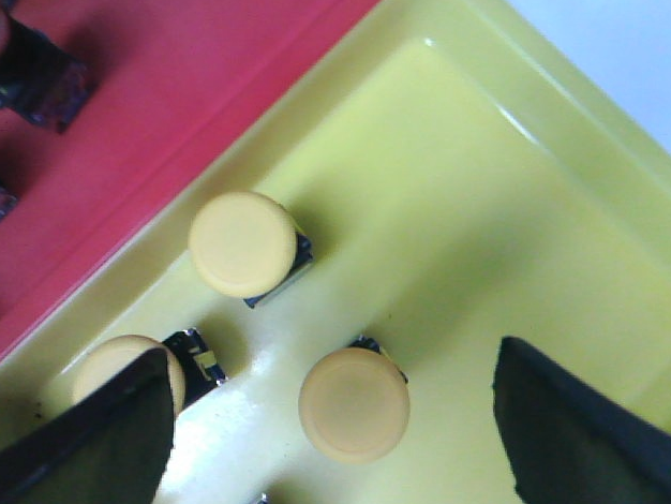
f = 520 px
From where the picture was taken, the point at column 71, row 49 is about 28 cm away.
In this image, the depth of the point at column 602, row 105 is roughly 22 cm.
Depth-wise, of the point at column 248, row 492 and the point at column 58, row 451, the nearer is the point at column 58, row 451.
Between the point at column 120, row 252 and the point at column 146, row 61, the greater distance from the camera belongs to the point at column 146, row 61.
Measured in 3D, the distance from the point at column 602, row 105 to the point at column 120, row 252 is 22 cm.
From the lens, the point at column 594, row 258 is about 25 cm away.
